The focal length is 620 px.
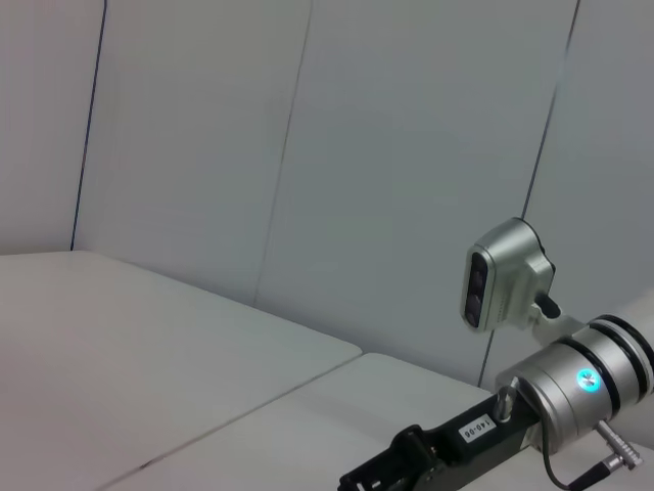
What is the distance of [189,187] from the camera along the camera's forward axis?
1.041m

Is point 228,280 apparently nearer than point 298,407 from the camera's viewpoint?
No

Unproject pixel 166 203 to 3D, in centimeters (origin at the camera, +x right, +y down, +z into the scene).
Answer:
(-26.2, -7.9, 106.1)

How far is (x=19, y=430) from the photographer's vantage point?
0.515 meters

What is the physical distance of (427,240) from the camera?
0.892 metres

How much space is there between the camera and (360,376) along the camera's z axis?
80.2 centimetres

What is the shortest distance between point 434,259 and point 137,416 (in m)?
0.477

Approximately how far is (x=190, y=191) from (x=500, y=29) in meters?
0.537

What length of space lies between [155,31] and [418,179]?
510mm

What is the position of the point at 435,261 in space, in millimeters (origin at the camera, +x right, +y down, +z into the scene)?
(166, 17, 890)

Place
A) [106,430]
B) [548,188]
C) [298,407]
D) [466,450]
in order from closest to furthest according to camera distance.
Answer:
[466,450] → [106,430] → [298,407] → [548,188]

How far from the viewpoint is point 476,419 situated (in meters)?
0.423

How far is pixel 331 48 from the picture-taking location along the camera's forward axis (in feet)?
3.032

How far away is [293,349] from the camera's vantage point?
84.7 centimetres

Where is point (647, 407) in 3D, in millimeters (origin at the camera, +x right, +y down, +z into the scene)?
(409, 198, 786)

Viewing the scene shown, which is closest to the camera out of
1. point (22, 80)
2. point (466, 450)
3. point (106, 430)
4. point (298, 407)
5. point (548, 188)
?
point (466, 450)

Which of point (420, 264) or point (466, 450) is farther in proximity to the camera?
point (420, 264)

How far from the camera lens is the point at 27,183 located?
1.022m

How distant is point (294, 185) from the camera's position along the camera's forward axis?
967mm

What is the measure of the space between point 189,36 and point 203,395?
2.042 feet

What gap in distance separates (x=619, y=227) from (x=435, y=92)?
0.299m

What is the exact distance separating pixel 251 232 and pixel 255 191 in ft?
0.217

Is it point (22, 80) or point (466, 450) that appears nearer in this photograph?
point (466, 450)
